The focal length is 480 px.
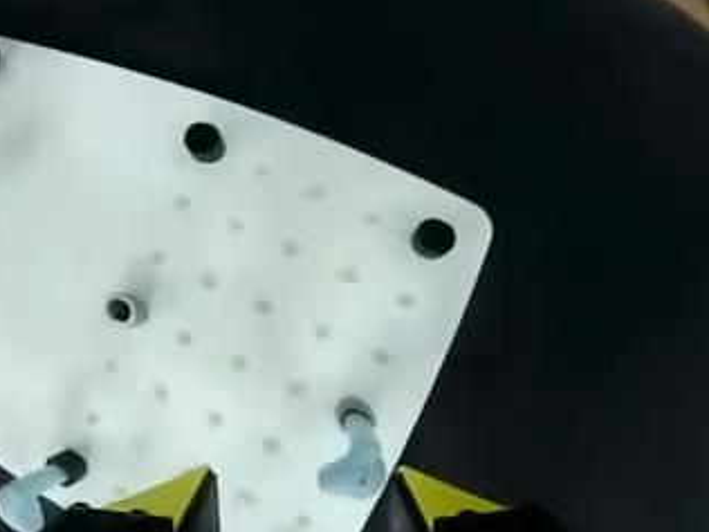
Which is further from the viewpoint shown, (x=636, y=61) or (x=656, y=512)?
(x=636, y=61)

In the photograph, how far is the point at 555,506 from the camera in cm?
15.5

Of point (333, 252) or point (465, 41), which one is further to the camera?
point (465, 41)

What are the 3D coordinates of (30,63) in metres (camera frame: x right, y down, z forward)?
(-0.134, -0.090, 0.154)

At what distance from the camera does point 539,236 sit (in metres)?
0.17

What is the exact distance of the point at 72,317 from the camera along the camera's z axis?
143 mm

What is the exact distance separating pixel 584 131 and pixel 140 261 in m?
0.18

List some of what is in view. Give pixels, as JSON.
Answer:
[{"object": "light-blue earbud", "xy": [353, 454]}]

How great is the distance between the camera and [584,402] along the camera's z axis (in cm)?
16.1

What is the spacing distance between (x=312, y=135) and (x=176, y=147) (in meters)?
0.05

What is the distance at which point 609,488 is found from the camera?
6.20 inches

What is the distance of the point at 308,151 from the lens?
15.8 centimetres

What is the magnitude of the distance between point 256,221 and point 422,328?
0.213ft

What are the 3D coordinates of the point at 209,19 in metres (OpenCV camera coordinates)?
(-0.056, -0.102, 0.168)

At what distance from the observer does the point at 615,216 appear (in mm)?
172

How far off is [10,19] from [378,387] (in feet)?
0.78

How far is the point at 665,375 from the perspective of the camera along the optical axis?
0.544 ft
